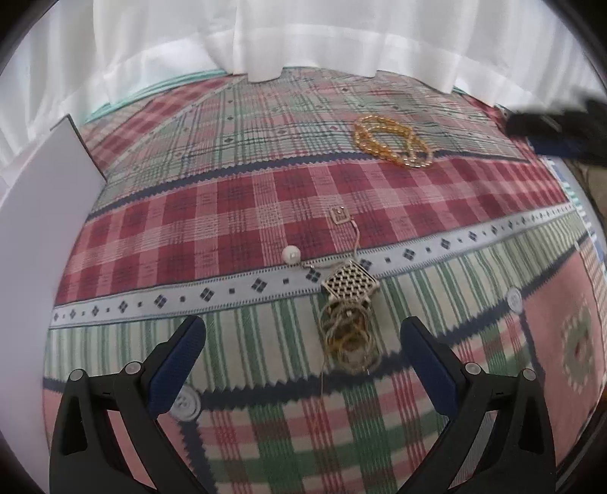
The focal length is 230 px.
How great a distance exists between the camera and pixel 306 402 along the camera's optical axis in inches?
3.99

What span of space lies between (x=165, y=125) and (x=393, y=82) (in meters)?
0.354

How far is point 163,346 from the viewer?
0.075 meters

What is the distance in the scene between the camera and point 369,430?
93 mm

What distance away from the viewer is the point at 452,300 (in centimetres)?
12.7

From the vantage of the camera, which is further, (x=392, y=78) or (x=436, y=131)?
(x=392, y=78)

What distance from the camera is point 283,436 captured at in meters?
0.092

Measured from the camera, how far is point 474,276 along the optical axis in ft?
0.440

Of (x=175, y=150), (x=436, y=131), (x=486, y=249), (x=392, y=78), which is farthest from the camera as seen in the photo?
(x=392, y=78)

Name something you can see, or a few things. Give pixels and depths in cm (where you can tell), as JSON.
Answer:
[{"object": "white pearl", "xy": [291, 254], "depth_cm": 13.6}, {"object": "amber bead bracelet", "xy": [393, 141]}, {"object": "small square pendant", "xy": [338, 216], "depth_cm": 15.7}, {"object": "plaid cloth", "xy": [228, 213], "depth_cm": 15.7}, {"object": "lattice pendant", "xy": [350, 284], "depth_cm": 12.5}, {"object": "tangled chain", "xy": [351, 338]}]

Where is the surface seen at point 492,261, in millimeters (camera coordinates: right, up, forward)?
(151, -8, 140)

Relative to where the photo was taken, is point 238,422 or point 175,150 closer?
point 238,422

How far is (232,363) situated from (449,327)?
129 mm

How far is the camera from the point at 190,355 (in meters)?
0.085

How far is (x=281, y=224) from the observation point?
15.3 cm

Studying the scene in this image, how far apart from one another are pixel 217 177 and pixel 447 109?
0.349 meters

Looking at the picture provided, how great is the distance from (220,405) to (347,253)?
11.6cm

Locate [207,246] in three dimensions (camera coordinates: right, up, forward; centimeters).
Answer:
(-6.1, 0.3, 14.4)
